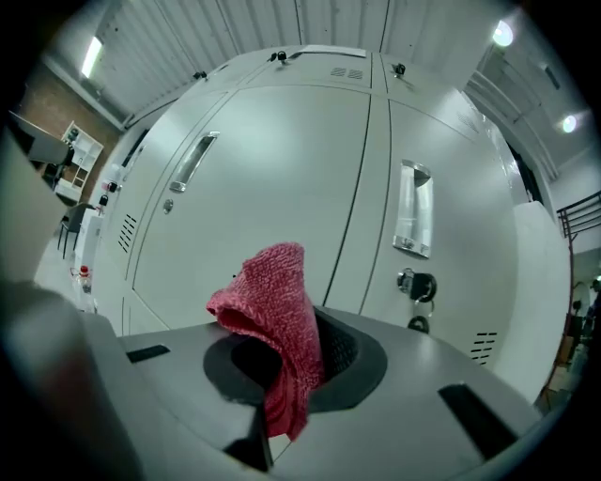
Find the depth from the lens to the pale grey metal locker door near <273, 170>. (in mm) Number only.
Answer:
143
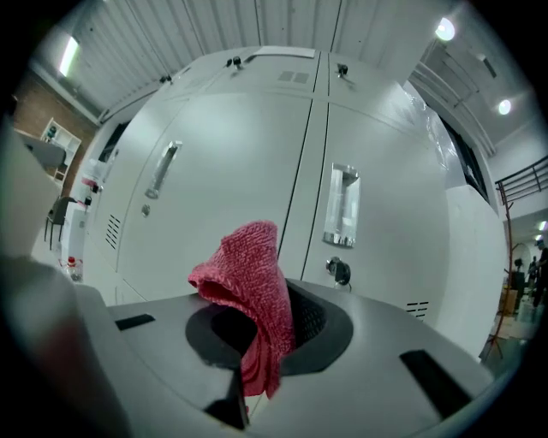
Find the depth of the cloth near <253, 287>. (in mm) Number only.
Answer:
53
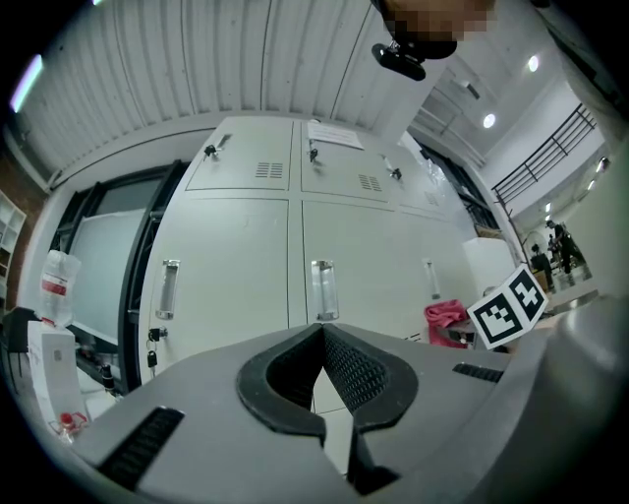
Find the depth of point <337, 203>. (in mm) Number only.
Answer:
352
